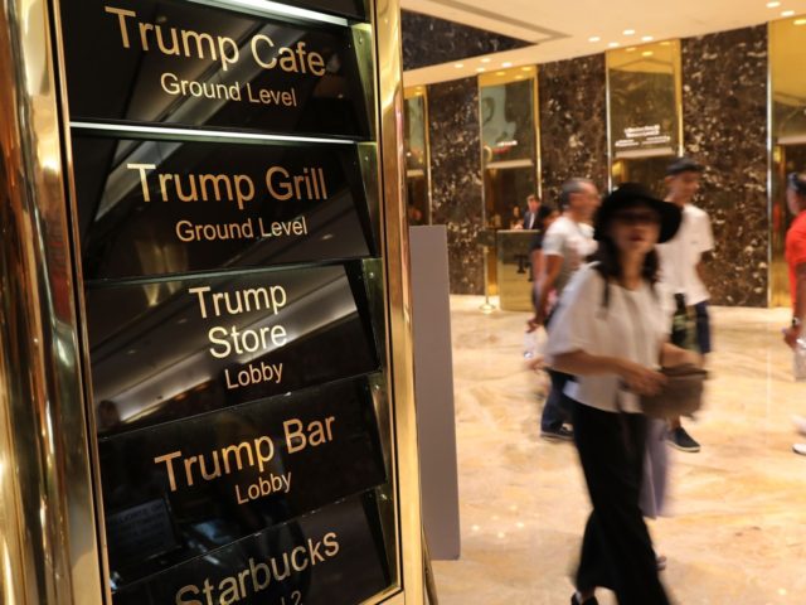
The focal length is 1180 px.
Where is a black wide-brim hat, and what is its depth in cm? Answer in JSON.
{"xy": [632, 199], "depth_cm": 488.9}
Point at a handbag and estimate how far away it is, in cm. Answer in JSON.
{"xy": [676, 393], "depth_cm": 475.0}
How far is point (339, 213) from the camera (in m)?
3.95
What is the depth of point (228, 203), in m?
3.73
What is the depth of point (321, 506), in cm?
395.0
